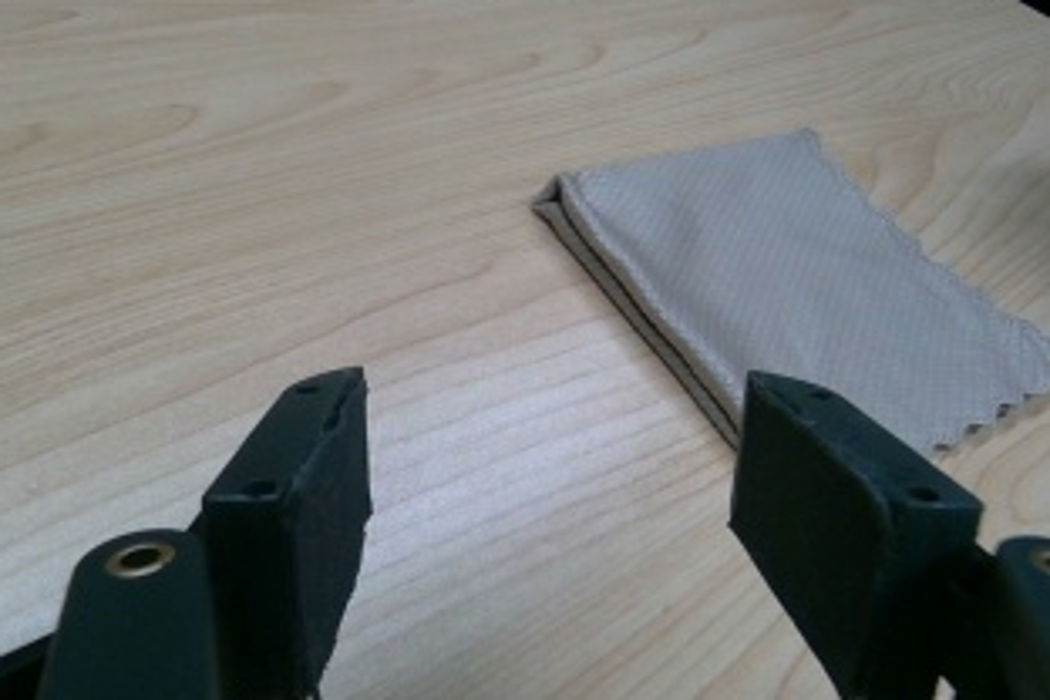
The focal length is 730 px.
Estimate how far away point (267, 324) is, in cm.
17.7
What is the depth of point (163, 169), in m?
0.20
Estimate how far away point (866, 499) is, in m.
0.07
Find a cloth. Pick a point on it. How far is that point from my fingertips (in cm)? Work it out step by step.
Where the fingertips would meet: pixel (543, 432), depth ≈ 11.4 cm
Cloth: pixel (742, 250), depth ≈ 23.2 cm
Forward = object depth - fingertip depth = 23.2 - 11.4 = 11.8 cm
Right of the fingertips ≈ 7.3 cm
Down from the fingertips ≈ -5.0 cm
Distance = sqrt(forward^2 + right^2 + down^2) = sqrt(11.8^2 + 7.3^2 + (-5.0)^2) = 14.7 cm
